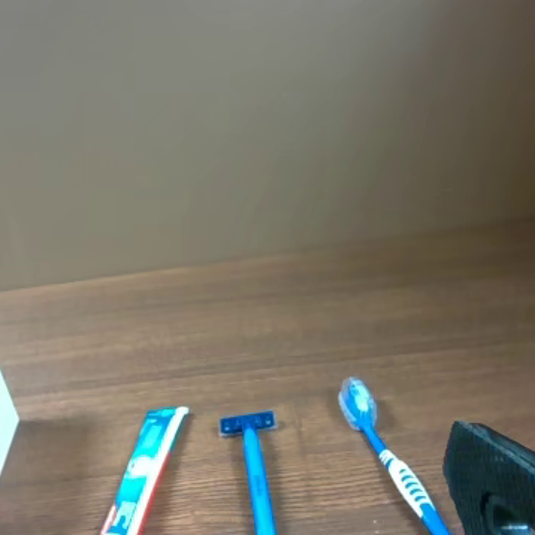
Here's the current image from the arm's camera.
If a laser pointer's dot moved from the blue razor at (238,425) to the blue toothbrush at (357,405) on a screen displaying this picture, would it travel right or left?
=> right
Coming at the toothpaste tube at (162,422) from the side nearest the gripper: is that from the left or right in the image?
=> right
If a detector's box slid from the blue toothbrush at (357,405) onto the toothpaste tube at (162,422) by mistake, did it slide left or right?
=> left
